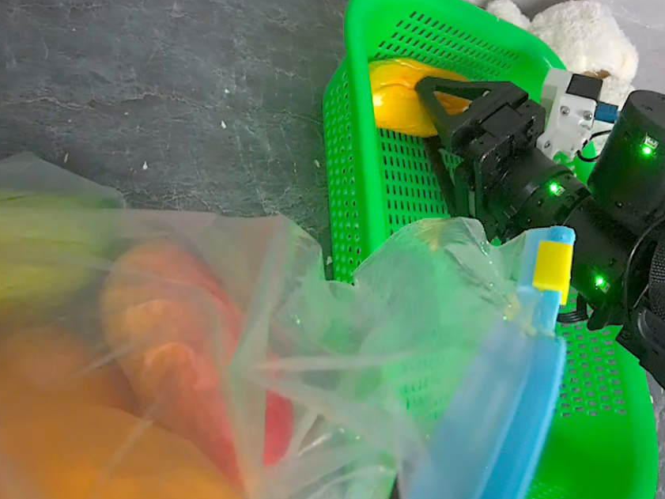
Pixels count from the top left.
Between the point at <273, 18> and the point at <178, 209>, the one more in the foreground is the point at <178, 209>.
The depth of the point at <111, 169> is 0.330 m.
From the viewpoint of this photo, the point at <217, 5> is 0.387 m away.
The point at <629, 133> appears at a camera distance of 0.253 m.
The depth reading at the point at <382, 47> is 0.396 m.
